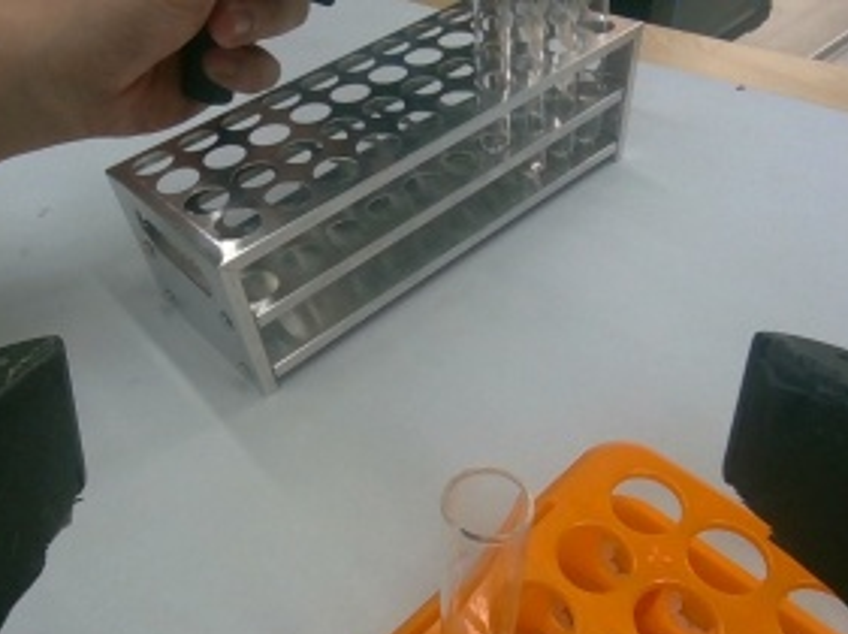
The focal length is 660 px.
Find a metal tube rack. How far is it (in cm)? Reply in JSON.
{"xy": [306, 203], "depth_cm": 24.8}
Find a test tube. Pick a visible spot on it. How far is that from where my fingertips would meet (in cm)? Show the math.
Where the fingertips would meet: pixel (406, 412), depth ≈ 11.2 cm
Test tube: pixel (487, 505), depth ≈ 11.2 cm
Ahead = object depth − fingertip depth = 11.2 − 11.2 = 0.0 cm
Right of the fingertips ≈ 1.4 cm
Down from the fingertips ≈ 1.6 cm
Straight-line distance = √(ahead² + right² + down²) = √(0.0² + 1.4² + 1.6²) = 2.1 cm
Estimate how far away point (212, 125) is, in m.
0.303
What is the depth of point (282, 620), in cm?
21.4
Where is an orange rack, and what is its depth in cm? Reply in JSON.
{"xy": [683, 629], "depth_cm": 15.2}
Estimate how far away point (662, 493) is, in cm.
18.6
